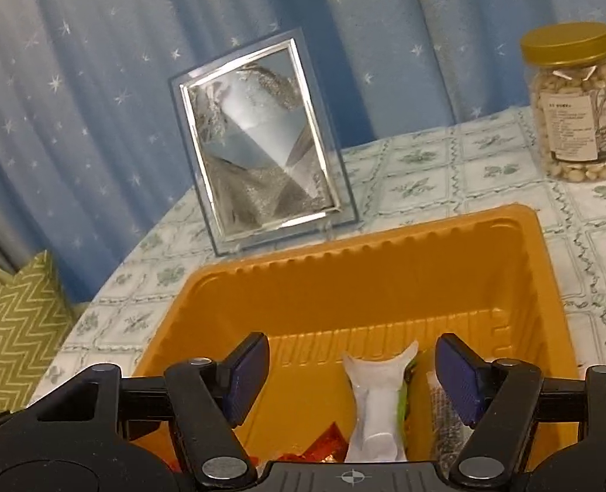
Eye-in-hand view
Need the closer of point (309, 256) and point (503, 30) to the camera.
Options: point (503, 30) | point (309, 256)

point (309, 256)

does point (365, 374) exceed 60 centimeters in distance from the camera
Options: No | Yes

No

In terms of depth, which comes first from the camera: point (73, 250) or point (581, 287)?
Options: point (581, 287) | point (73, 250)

point (581, 287)

